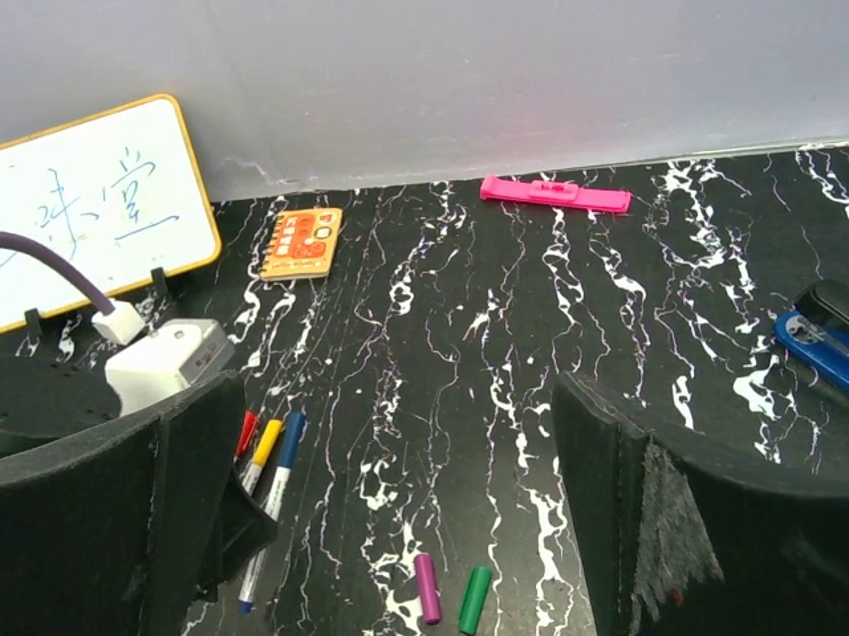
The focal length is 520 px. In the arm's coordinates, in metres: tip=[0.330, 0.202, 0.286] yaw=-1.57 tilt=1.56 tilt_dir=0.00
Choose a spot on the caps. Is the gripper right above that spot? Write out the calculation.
Caps: at (426, 588)
Where the gripper would land: (498, 588)
Error right in the image ≈ -0.047 m
Error up in the image ≈ 0.000 m
Image right, in the arm's axes = (cos(yaw), sin(yaw)) = (cos(-1.57), sin(-1.57)) = (0.001, -1.000)
Image up, in the arm's axes = (-sin(yaw), cos(yaw)) = (1.000, 0.001)
Move = error right · image right + error up · image up = -0.047 · (0.001, -1.000) + 0.000 · (1.000, 0.001) = (0.000, 0.047) m
New position = tip + move = (0.330, 0.202) + (0.000, 0.047) = (0.330, 0.249) m
Length of the move = √(0.000² + 0.047²) = 0.047 m
Lined up (within 0.02 m)? 0.047 ≥ 0.02, so no
